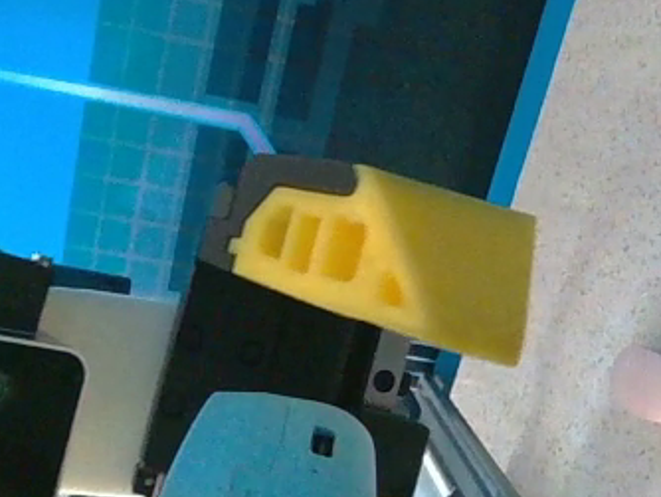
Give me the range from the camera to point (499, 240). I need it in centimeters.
About 12.3 centimeters from the camera.
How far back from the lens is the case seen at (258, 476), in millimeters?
I'd estimate 88 millimeters.
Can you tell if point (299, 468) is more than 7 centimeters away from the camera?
Yes
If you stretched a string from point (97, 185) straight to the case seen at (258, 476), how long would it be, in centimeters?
Somewhere around 69.9 centimeters.
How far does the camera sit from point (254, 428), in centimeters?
I'd say 9.5 centimeters.
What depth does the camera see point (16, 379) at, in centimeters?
Close to 15.6 centimeters.
